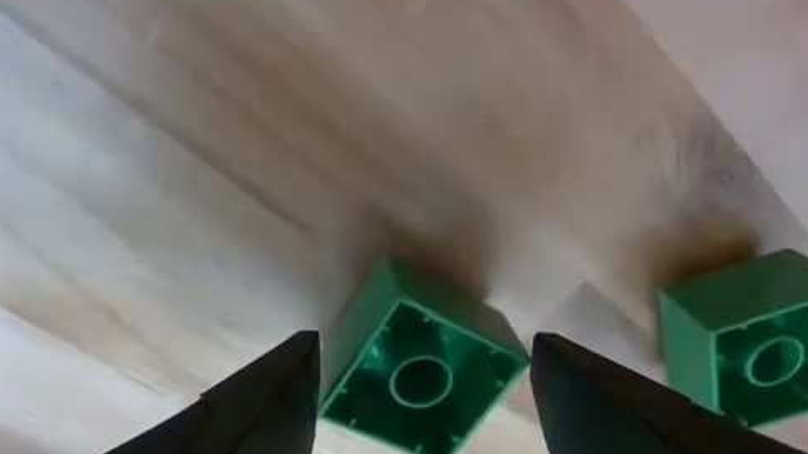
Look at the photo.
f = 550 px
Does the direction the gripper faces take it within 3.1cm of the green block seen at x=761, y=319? No.
